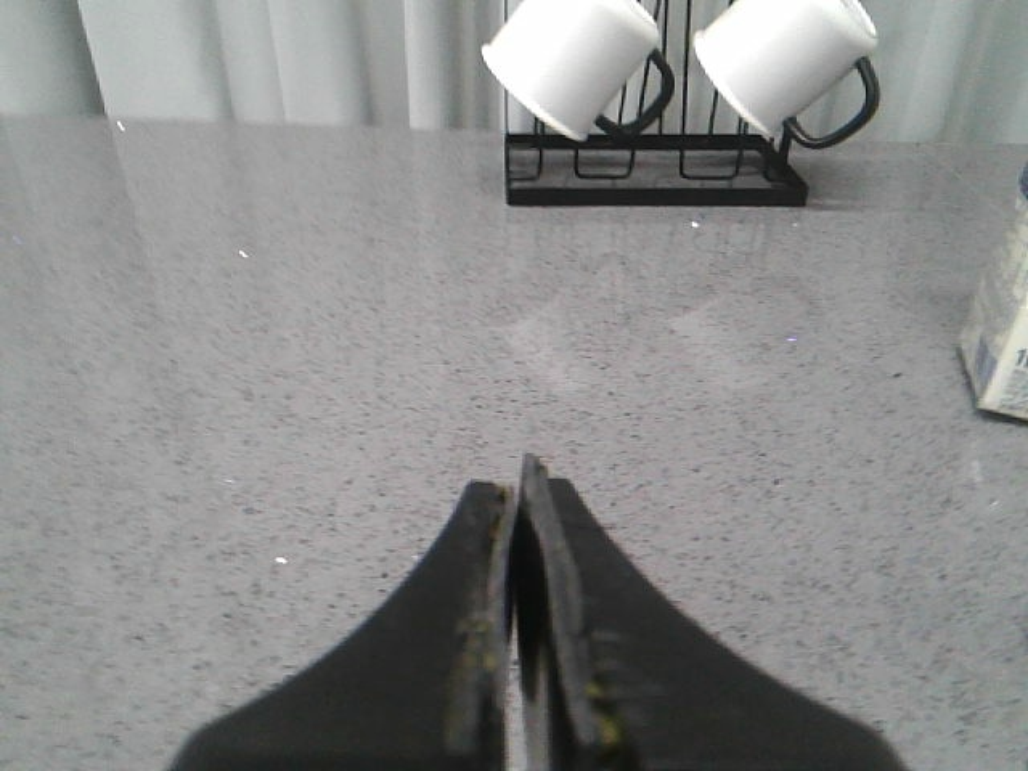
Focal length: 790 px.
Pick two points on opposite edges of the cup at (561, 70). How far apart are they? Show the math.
Real span ≈ 12.2 cm
Opposite edges: (492, 70), (672, 70)
Apparent span = 672 - 492 = 180 px
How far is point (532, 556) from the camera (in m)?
0.097
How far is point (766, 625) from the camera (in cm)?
27.5
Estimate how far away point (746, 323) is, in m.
0.448
